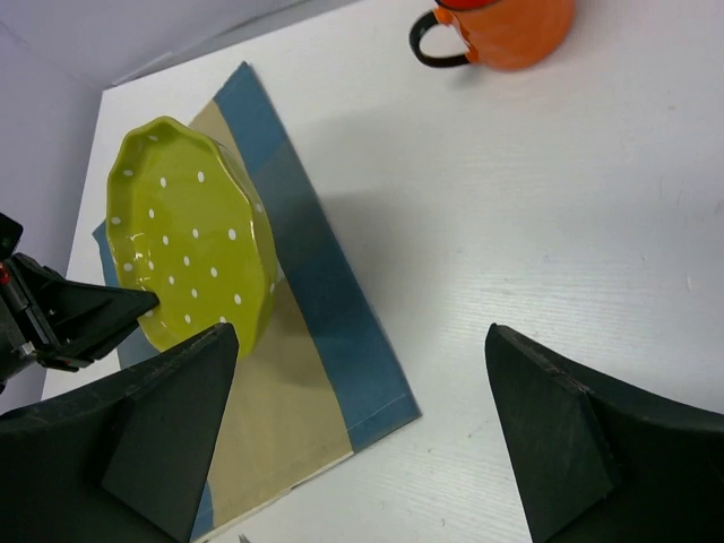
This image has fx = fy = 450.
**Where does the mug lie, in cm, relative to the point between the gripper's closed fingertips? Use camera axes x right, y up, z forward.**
(10.8, 18.8, 16.5)

